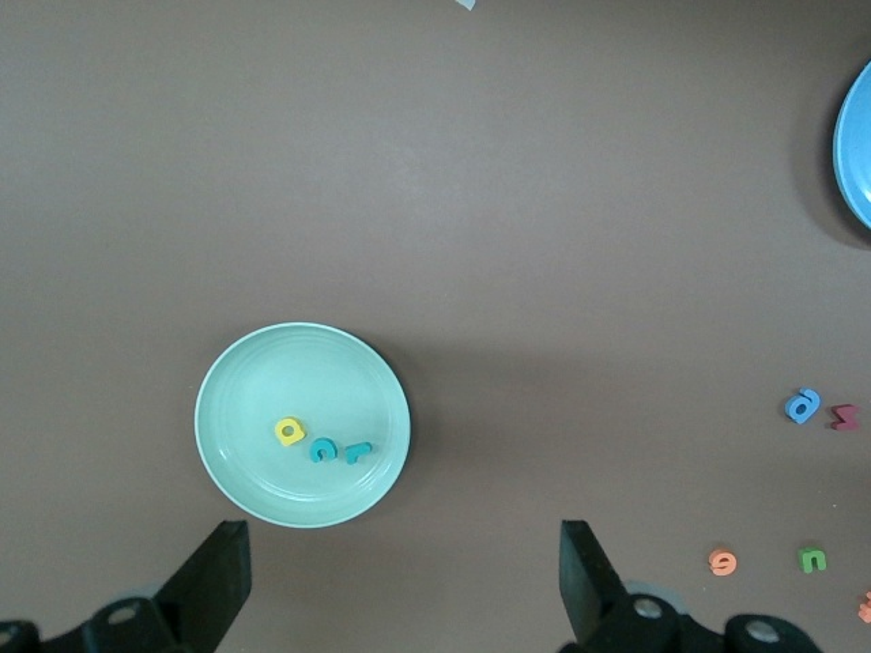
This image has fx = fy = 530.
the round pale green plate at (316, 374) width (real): 20cm.
